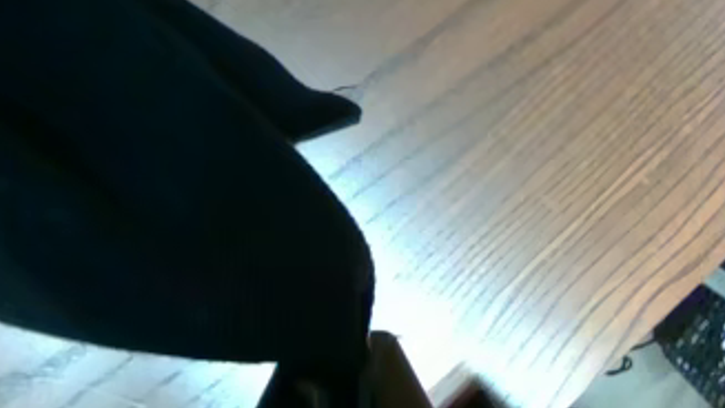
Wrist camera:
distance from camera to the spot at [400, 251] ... 30 cm
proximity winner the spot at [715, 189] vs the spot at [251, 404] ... the spot at [251, 404]
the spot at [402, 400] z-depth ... 8 cm
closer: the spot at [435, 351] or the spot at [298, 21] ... the spot at [298, 21]
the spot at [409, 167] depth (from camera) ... 28 cm
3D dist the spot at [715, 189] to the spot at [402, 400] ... 33 cm
